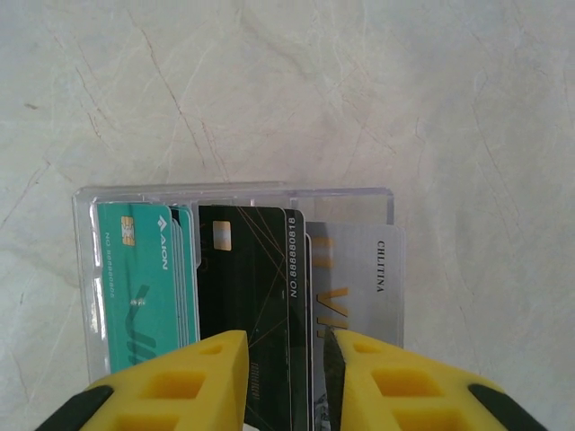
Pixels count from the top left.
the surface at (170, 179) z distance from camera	16.2 centimeters
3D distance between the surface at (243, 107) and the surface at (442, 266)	14.2 centimeters
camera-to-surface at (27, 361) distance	15.5 centimeters
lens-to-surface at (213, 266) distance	13.3 centimeters
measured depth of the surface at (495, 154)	20.6 centimeters
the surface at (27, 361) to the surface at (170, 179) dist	10.2 centimeters
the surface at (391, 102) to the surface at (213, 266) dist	12.6 centimeters
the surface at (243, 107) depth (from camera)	16.7 centimeters
